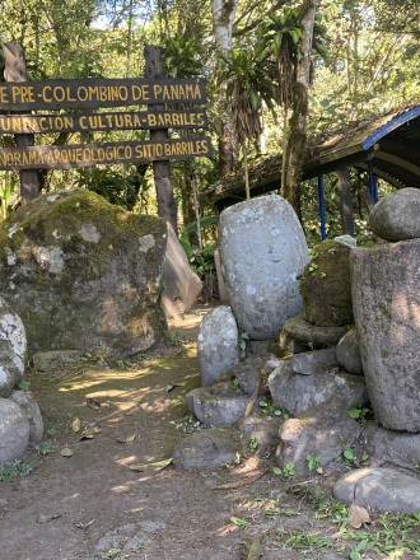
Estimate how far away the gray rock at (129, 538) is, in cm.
297.5
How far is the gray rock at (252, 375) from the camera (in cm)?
444.1
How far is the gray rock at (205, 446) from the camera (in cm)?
380.9
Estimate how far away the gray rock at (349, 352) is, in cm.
390.4
